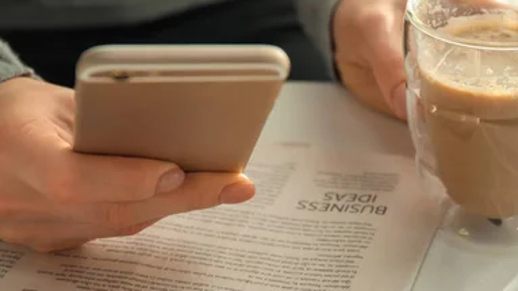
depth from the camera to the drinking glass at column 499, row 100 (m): 0.520
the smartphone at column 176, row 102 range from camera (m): 0.466
